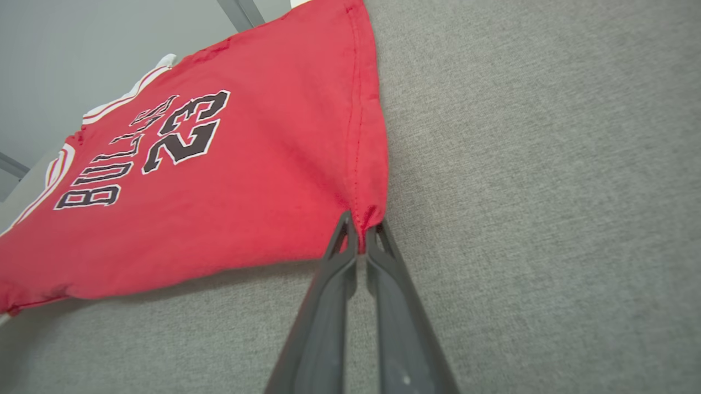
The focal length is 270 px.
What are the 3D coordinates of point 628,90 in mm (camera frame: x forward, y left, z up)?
(124, -134, 51)

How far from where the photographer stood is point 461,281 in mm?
114

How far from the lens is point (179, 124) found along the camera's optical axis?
0.25 m

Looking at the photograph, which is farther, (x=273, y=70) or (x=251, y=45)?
(x=251, y=45)

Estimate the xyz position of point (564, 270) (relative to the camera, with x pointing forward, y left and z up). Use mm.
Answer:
(102, -82, -28)

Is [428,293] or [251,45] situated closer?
[428,293]

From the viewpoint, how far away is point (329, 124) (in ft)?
0.54

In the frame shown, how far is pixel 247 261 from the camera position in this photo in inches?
5.69

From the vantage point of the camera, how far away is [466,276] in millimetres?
113

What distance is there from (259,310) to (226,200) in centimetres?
7.1

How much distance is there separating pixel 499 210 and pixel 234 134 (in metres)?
0.18

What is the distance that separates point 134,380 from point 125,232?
0.298 ft

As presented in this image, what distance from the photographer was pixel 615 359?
86mm

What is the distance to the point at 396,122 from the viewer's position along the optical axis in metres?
0.16

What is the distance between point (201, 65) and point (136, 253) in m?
0.25

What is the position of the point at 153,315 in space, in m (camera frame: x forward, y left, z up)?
(0.161, 0.118, -0.072)

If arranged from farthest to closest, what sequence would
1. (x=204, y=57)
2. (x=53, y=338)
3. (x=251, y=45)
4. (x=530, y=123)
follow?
(x=204, y=57) > (x=251, y=45) > (x=53, y=338) > (x=530, y=123)

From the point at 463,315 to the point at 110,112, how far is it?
0.48 meters

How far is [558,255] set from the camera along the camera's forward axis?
105mm

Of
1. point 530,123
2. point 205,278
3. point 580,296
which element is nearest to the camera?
point 580,296

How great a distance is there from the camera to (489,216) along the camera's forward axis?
120mm

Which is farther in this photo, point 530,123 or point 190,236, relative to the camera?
point 190,236

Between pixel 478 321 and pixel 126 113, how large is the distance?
16.87 inches
